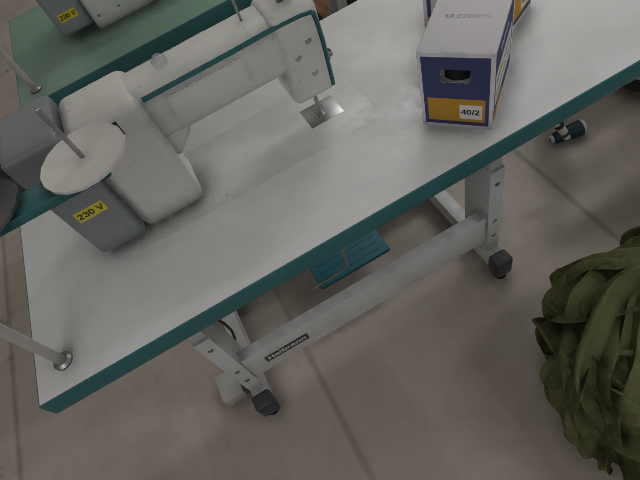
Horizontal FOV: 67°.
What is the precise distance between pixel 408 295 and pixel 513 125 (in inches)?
31.58

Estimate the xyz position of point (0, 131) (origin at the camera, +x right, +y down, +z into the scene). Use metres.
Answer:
(-0.476, -0.162, 0.718)

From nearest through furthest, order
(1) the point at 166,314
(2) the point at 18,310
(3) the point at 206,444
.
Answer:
(1) the point at 166,314, (3) the point at 206,444, (2) the point at 18,310

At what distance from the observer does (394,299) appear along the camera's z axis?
1.517 m

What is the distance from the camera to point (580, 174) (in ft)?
5.217

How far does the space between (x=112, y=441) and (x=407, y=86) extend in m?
1.358

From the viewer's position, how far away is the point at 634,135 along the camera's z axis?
1.618 m

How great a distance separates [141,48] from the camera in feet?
4.100

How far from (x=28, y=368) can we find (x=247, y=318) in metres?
0.837

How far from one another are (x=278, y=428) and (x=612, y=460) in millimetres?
838

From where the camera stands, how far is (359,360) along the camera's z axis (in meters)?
1.440

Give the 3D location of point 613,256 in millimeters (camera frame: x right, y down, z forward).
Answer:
(702, 39, 1153)

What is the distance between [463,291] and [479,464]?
1.590 ft

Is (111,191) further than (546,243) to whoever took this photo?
No

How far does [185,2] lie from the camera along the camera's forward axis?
4.304 ft

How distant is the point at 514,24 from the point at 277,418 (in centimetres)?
116.3

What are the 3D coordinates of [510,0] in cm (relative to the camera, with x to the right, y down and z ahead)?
(29.2, -36.7, 74.0)

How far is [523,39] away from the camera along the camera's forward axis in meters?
0.903

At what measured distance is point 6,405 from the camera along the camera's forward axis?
1671 mm

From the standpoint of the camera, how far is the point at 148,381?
1581mm

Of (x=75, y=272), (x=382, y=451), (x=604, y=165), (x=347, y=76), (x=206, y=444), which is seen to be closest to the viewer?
(x=75, y=272)

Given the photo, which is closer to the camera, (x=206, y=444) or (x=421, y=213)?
(x=206, y=444)

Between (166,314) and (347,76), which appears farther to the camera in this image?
(347,76)
